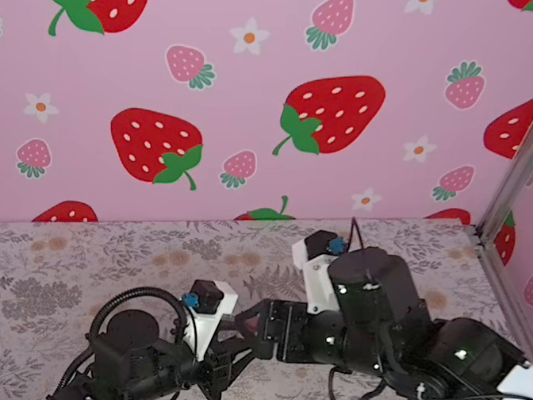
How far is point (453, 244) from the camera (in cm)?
122.2
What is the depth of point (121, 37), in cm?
95.7
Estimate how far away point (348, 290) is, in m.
0.525
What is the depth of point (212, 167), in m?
1.158
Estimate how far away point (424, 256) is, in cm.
119.9
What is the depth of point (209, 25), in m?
0.947
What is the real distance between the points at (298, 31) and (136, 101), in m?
0.304
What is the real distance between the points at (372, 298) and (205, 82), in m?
0.637
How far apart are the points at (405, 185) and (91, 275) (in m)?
0.668
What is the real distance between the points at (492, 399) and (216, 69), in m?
0.740
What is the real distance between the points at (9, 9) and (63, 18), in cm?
8.3
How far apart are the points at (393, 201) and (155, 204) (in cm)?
50.7
